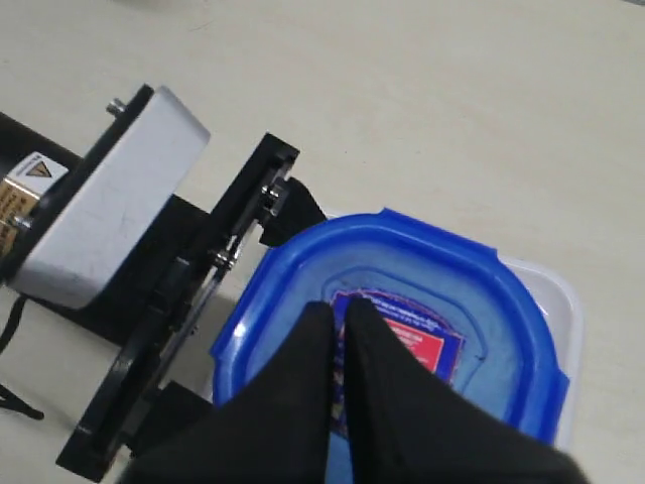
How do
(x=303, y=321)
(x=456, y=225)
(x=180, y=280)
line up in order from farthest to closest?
1. (x=456, y=225)
2. (x=180, y=280)
3. (x=303, y=321)

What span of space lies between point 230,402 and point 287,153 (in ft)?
0.417

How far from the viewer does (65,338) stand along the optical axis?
0.327 metres

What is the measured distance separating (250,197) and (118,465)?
20.5 cm

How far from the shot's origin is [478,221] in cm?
33.6

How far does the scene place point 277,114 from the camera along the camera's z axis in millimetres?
388

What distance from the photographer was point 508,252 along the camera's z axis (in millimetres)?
325

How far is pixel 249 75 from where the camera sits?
16.04 inches

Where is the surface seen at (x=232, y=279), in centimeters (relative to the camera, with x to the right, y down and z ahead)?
(-6.0, 3.8, 33.3)

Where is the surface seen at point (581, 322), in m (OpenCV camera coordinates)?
(0.151, 0.058, 0.292)

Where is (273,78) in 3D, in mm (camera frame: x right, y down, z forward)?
(-39, -118, 404)

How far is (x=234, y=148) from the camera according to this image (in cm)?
37.8

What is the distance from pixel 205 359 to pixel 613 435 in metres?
0.239

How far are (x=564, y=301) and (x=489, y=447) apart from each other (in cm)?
27.3

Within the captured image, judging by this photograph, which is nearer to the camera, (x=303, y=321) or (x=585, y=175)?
(x=303, y=321)

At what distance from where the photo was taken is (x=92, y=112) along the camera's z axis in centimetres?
40.4

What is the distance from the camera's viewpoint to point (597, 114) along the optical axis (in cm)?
36.3

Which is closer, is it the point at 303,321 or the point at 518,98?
the point at 303,321

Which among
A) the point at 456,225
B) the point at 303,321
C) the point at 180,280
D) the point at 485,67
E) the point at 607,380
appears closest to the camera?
the point at 303,321

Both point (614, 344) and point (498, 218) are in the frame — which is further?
point (498, 218)

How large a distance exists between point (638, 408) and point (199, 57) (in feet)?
1.301

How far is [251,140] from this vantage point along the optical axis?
1.247 feet

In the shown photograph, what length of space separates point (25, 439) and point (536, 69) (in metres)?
0.432
